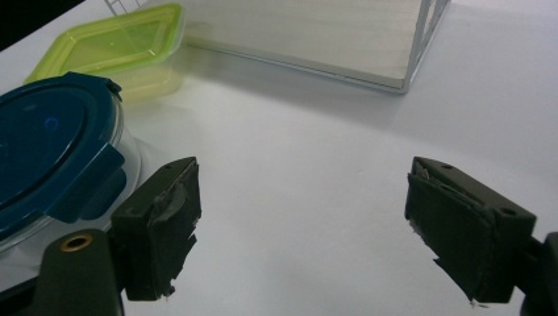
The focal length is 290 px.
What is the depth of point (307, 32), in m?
0.301
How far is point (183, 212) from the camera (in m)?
0.081
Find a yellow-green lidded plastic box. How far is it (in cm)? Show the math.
Pixel: (112, 45)
Edges: (26, 79), (179, 46)
Span in pixels = sqrt((179 - 26)**2 + (79 - 46)**2) = 157 px
True span ~ 15.7 cm
Depth = focal length * true span / span in pixels = 290 * 15.7 / 157 = 29.0 cm
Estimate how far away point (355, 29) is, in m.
0.289
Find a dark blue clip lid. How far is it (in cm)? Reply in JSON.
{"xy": [49, 148], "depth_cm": 18.1}
